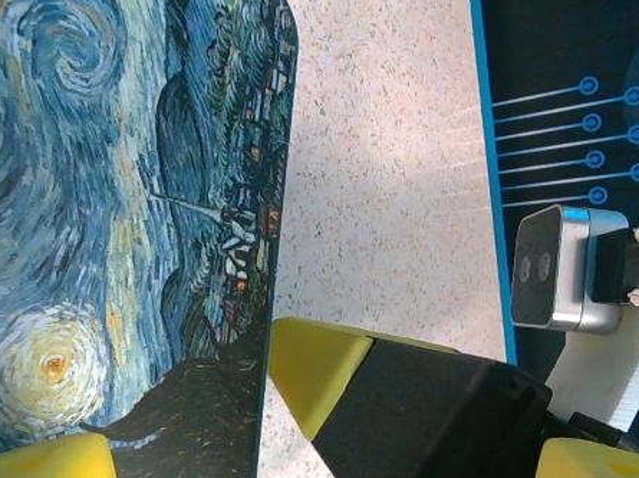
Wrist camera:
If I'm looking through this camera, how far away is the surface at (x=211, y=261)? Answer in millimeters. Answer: 132
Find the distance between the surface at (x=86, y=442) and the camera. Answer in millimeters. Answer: 84
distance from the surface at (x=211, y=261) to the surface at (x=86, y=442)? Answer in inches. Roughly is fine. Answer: 2
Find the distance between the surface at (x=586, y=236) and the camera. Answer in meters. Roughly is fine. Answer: 0.18
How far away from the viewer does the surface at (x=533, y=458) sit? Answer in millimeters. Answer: 156
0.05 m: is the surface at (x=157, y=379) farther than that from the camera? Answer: yep
